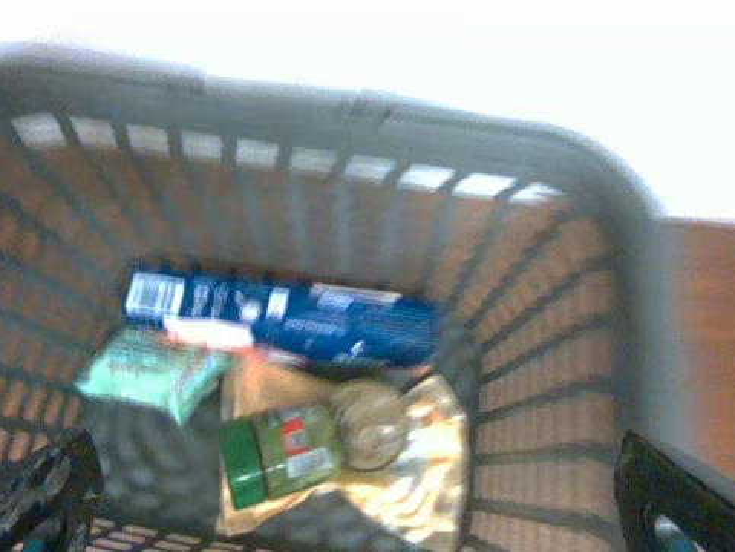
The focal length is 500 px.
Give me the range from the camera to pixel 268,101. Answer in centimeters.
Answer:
28.8 cm
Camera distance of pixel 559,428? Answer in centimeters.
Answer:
29.9 cm
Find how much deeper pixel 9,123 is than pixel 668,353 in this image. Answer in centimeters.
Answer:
8.0 cm
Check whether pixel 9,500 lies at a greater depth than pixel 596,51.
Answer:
no
